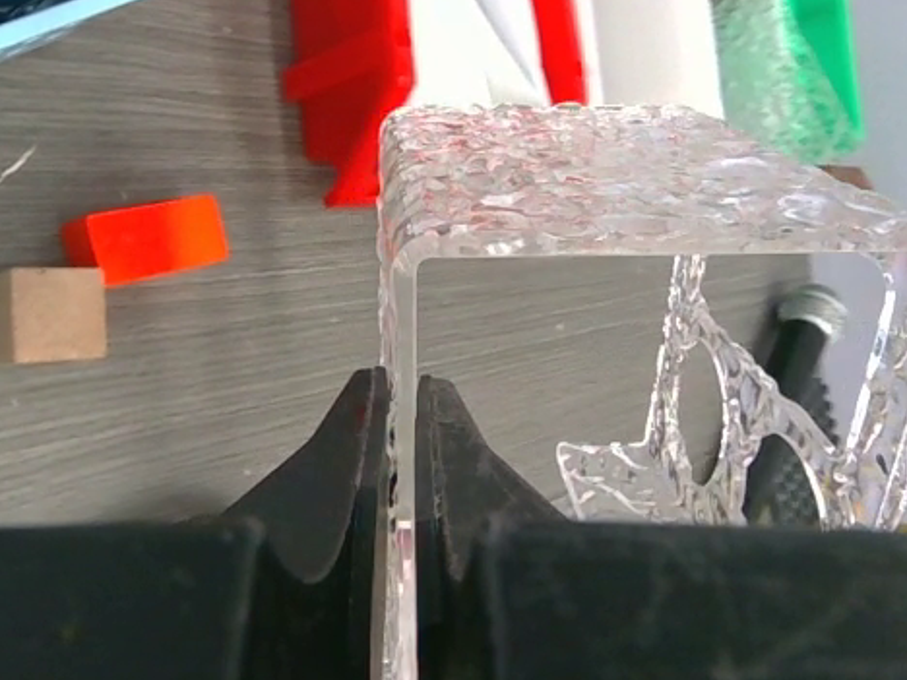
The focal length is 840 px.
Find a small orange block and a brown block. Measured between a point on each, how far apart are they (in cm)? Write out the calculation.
Small orange block: at (161, 237), depth ≈ 30.0 cm
Brown block: at (43, 303), depth ≈ 26.6 cm
Offset across the image ≈ 3.6 cm
Depth offset = 30.0 − 26.6 = 3.4 cm
Straight-line distance = √(offset across the image² + depth offset²) = √(3.6² + 3.4²) = 5.0 cm
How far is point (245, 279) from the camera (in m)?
0.35
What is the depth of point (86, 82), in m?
0.31
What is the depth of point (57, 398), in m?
0.29
